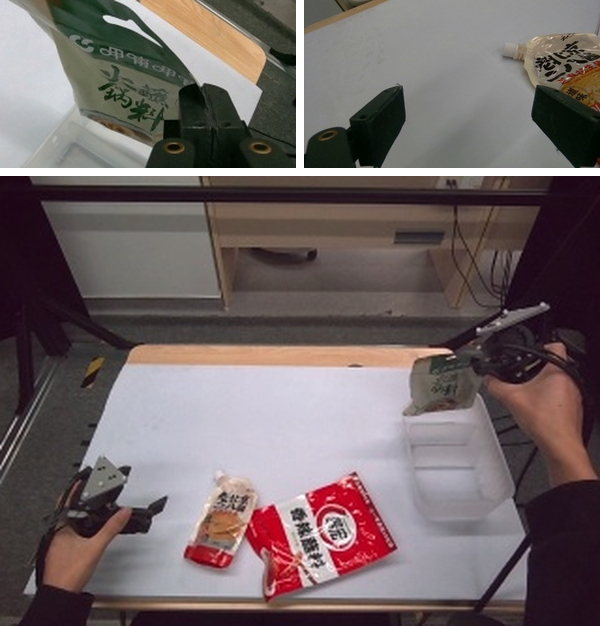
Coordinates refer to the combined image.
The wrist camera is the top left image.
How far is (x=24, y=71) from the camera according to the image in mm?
317

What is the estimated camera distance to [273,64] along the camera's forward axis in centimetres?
120.1

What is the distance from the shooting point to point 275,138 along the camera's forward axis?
104.4cm

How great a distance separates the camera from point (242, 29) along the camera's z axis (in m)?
1.207

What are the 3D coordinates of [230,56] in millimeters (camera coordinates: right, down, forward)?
(135, -44, 413)

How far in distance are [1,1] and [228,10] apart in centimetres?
112.4

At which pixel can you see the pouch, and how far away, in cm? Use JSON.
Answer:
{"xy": [104, 65], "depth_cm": 12.4}

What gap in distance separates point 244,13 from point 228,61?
39.42 inches

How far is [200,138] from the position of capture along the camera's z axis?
77 mm

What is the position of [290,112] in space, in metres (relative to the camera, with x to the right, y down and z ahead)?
(0.650, 0.128, 1.115)

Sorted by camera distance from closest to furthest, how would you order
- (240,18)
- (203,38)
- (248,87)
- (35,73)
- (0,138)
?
(0,138) → (35,73) → (248,87) → (203,38) → (240,18)

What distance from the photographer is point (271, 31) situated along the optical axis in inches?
50.14

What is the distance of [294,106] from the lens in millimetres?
1132

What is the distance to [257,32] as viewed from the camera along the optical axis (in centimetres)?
124.9

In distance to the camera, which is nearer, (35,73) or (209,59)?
(35,73)

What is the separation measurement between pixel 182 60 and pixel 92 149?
0.168 meters

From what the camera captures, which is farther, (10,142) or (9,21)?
(9,21)

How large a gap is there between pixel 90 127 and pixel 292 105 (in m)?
1.109
